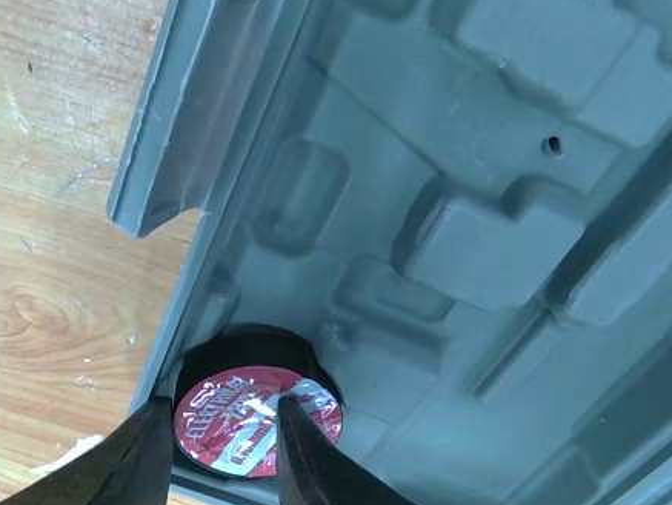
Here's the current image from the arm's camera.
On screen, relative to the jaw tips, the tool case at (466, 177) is higher.
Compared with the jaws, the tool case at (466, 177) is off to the right.
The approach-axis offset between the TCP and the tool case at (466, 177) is 0.017 meters.
